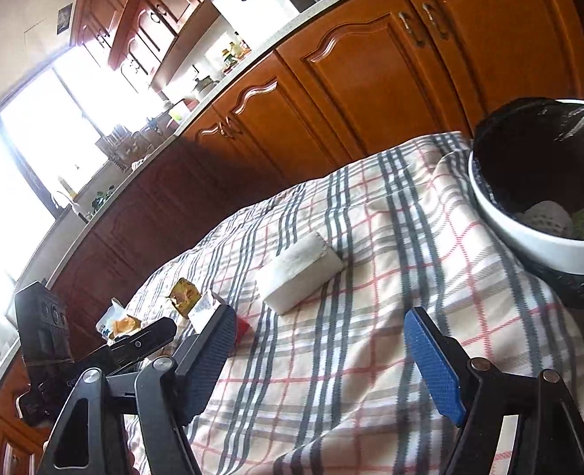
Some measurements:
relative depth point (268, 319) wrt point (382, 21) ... -241 mm
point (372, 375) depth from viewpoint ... 150 mm
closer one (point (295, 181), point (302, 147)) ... point (302, 147)
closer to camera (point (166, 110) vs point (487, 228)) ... point (487, 228)
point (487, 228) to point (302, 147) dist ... 935 mm
